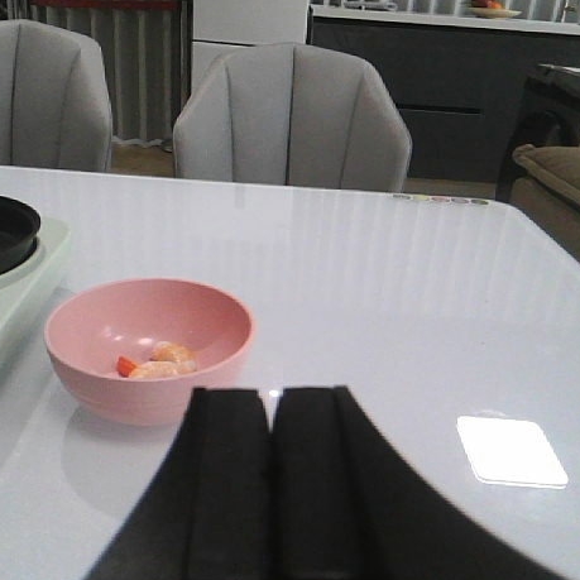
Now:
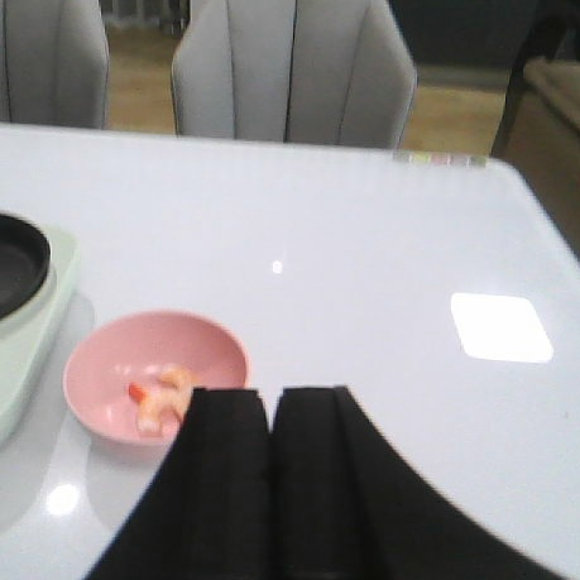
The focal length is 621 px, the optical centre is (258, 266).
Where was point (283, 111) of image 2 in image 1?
[281, 180]
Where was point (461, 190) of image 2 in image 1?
[466, 220]
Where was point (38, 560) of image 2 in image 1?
[0, 525]
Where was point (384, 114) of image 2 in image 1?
[381, 177]
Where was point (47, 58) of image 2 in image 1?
[51, 127]
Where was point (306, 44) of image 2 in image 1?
[303, 116]
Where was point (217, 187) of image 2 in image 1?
[217, 211]
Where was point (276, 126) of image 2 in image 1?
hidden
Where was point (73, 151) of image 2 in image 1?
[71, 181]
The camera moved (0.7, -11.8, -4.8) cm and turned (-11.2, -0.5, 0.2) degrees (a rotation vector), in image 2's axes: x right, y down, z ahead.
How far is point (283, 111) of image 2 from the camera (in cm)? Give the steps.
Match in image 1: (281, 180)
Lens distortion: small
With the camera's turn undone = (281, 180) rotated by (11.2, 0.5, -0.2) degrees = (287, 51)
Disparity in y = 51 - 111 = -60 px
Pixels from centre = 51 - 266 = -215 px
Depth = (focal length × move down - pixels from centre × move ahead) / disparity = (621 × (-11.8) - (-215) × (-4.8)) / (-60) = (-7327.8 - 1032) / (-60) = -8359.8 / (-60) = 139.3 cm
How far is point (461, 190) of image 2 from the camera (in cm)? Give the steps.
Match in image 1: (466, 220)
Lens distortion: small
With the camera's turn undone = (466, 220) rotated by (11.2, 0.5, -0.2) degrees = (479, 93)
Disparity in y = 93 - 190 = -97 px
Pixels from centre = 93 - 266 = -173 px
Depth = (focal length × move down - pixels from centre × move ahead) / disparity = (621 × (-11.8) - (-173) × (-4.8)) / (-97) = (-7327.8 - 830.4) / (-97) = -8158.2 / (-97) = 84.1 cm
